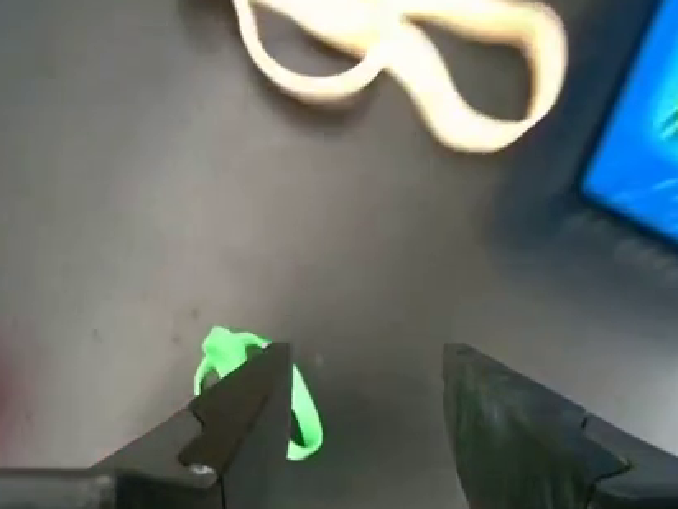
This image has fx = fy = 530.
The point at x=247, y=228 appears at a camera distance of 0.18 m.
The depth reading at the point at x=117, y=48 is 0.19 m.
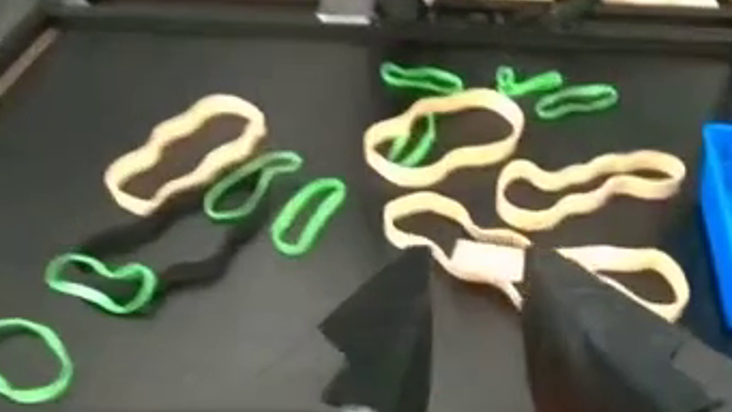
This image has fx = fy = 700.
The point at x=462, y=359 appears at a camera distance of 0.41 m.
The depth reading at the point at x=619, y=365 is 0.07 m.
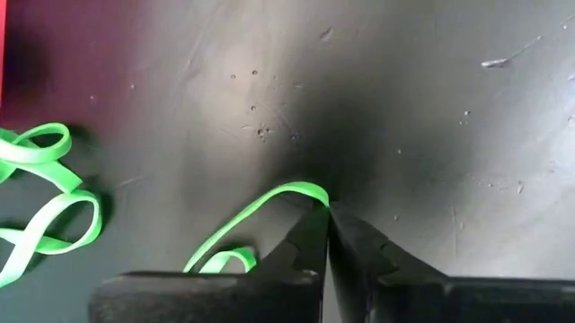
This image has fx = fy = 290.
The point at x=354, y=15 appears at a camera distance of 0.09 m.
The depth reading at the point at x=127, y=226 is 0.12 m.
